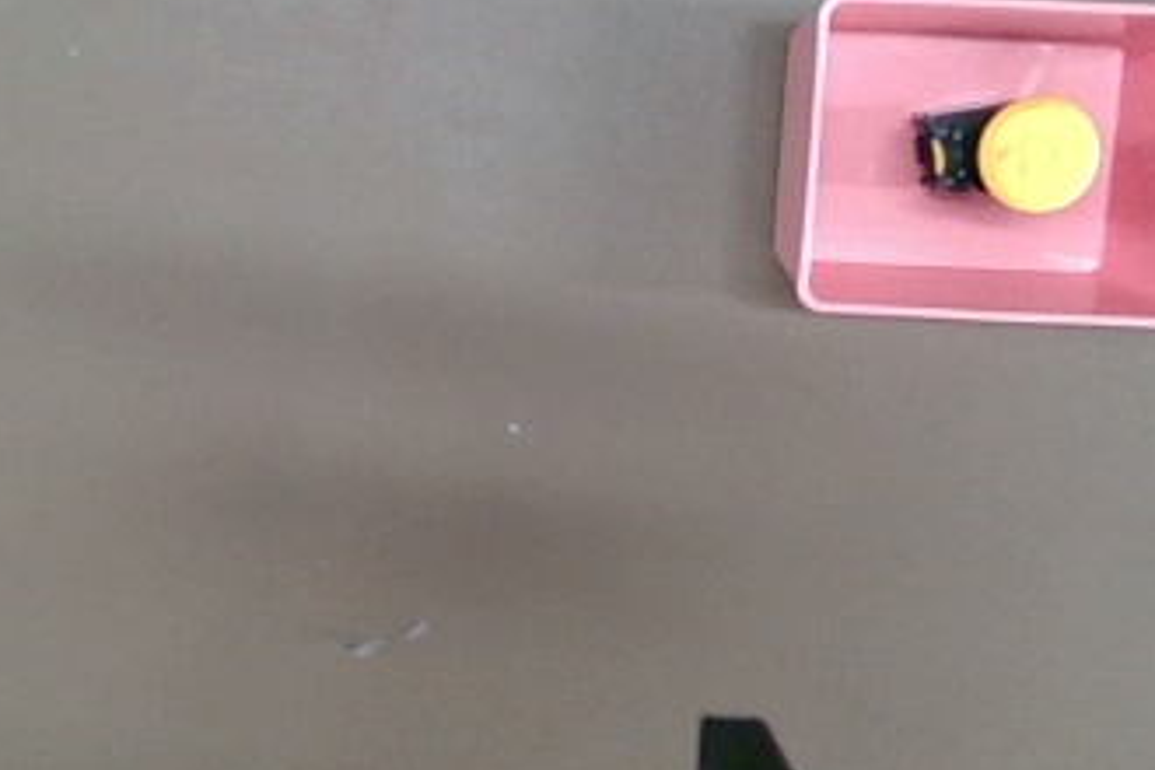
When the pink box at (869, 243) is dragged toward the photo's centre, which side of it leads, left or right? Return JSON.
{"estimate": "left"}
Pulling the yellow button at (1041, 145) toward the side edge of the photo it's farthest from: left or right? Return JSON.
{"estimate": "left"}
